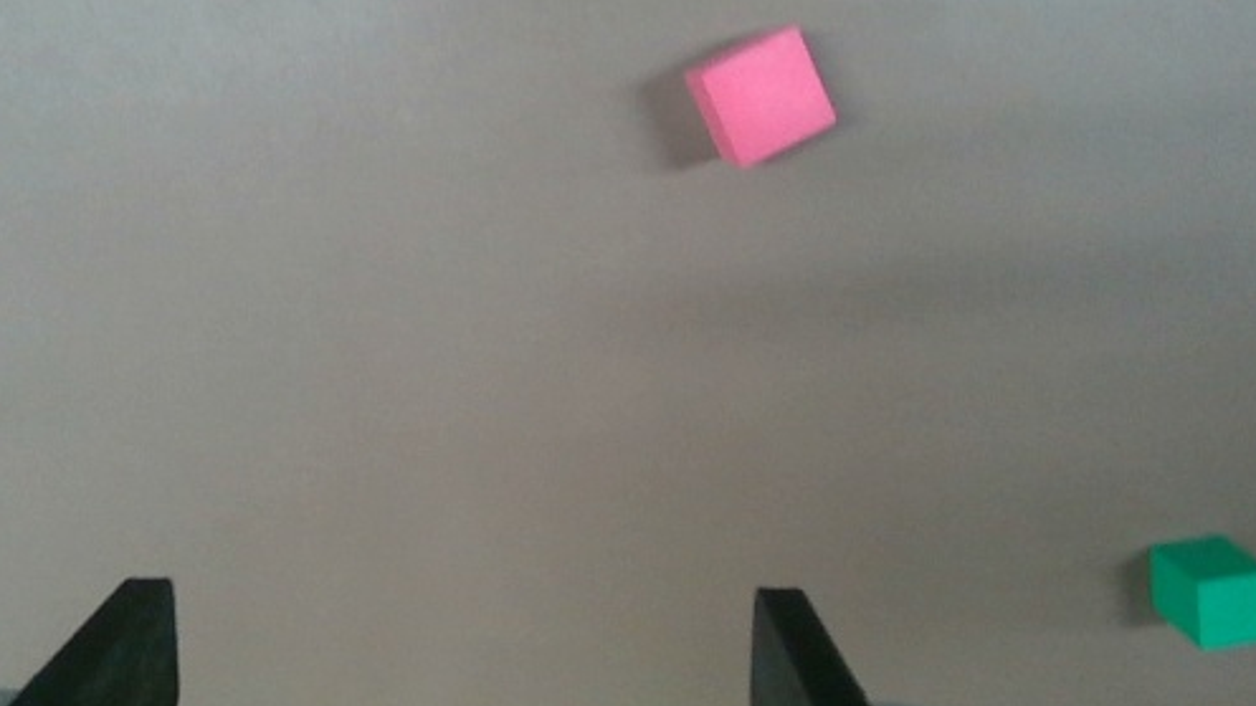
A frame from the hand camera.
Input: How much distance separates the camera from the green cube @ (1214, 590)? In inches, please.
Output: 24.5 inches from the camera.
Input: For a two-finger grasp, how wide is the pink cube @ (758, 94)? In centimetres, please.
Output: roughly 6.5 centimetres
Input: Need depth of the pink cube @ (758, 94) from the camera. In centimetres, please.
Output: Estimated at 54.6 centimetres.
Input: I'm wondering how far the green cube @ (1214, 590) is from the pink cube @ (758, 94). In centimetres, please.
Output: I'd say 44.1 centimetres.
